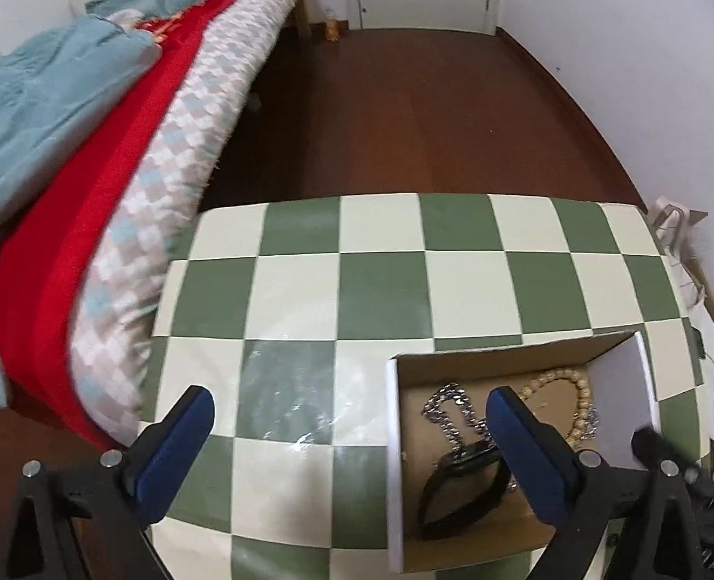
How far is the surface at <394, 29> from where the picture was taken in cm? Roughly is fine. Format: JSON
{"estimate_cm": 155}
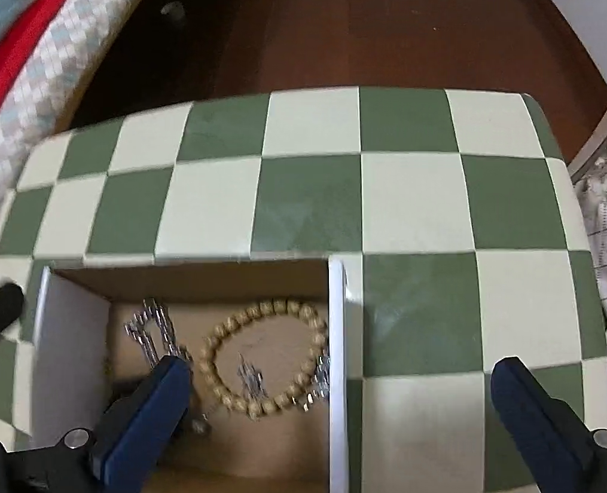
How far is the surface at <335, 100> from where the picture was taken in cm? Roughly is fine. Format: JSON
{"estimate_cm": 29}
